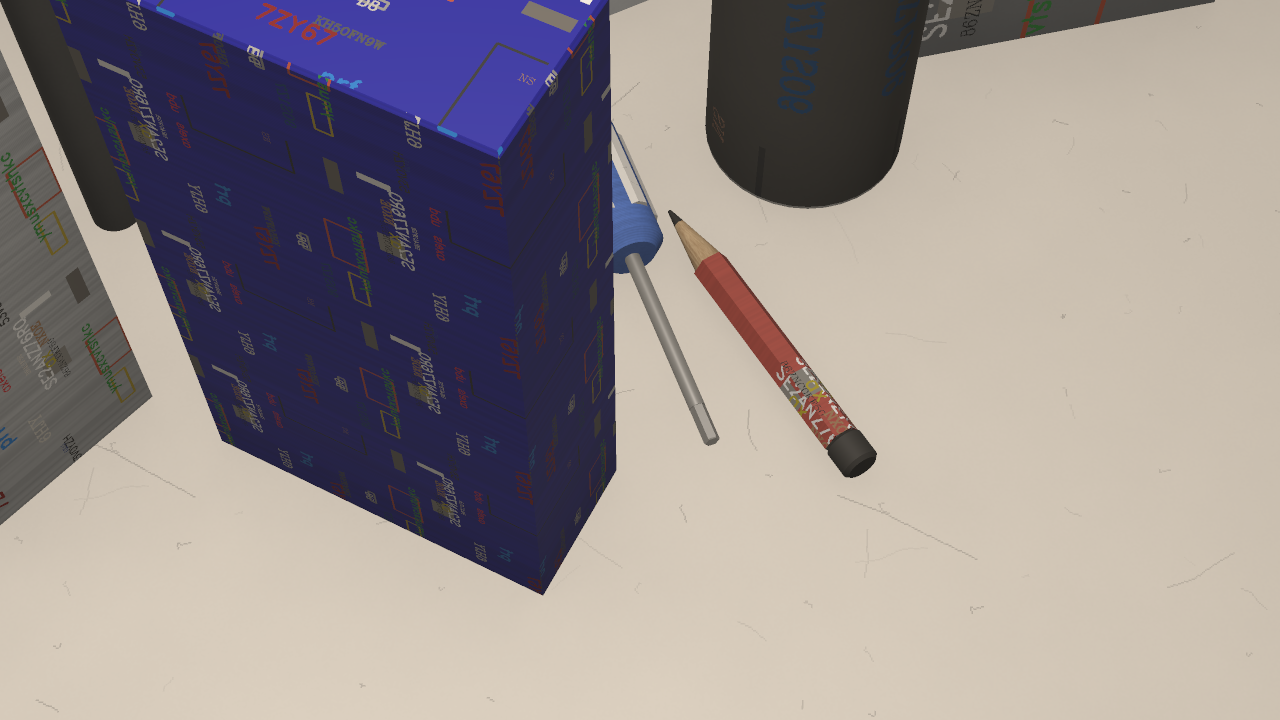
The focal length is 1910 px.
Compute the depth of the pencil near [777, 354] in camera coordinates. Give it in m. Answer: about 0.476 meters
what is distance between the pencil near [777, 354] and the spot at pixel [419, 512]
Give it in m. Answer: about 0.098 meters
the depth at the spot at pixel [431, 92] in m? Answer: about 0.309 meters
Estimate how far from the lens the spot at pixel [1182, 315] is. Give it in m. Answer: about 0.493 meters
Taking depth into account, what's the distance between the spot at pixel [1253, 396] and the spot at pixel [1182, 315] in m? Answer: about 0.028 meters
Does the spot at pixel [419, 512] appear deeper in the image than the spot at pixel [615, 89]? Write 1 for yes and 0 for no. Answer: 0
How much further from the camera does the spot at pixel [619, 420] appear to be than the spot at pixel [526, 166] in m? Answer: about 0.160 meters
Estimate the distance from the camera to the spot at pixel [1253, 396]. Give it in m. Answer: about 0.481 meters
